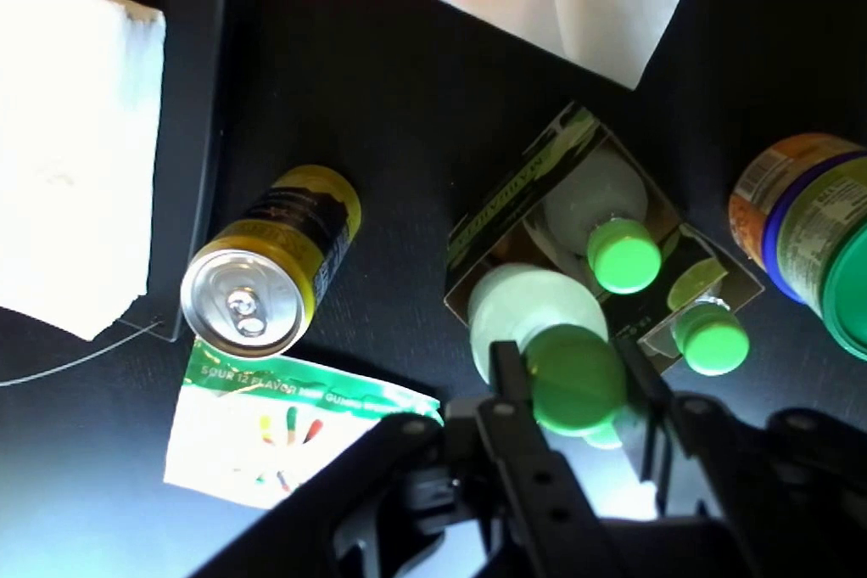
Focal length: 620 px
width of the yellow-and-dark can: 53mm
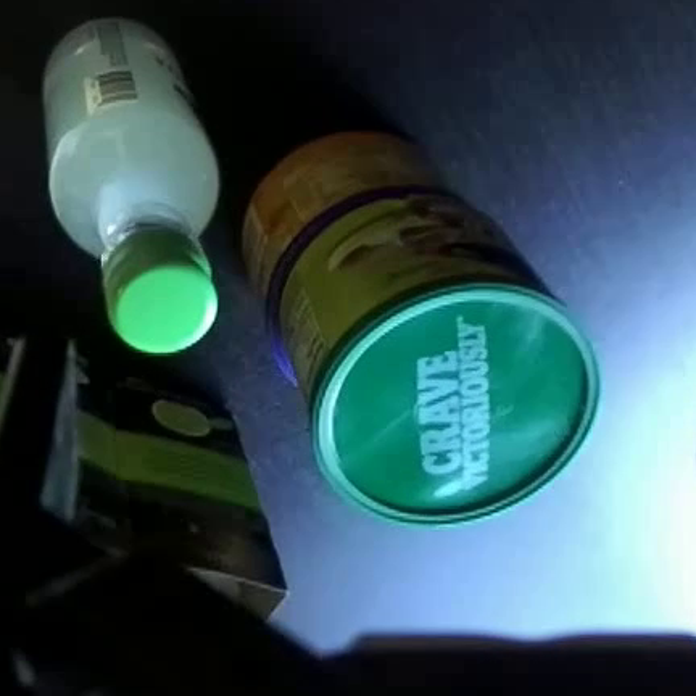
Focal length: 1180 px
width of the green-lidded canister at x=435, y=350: 76mm
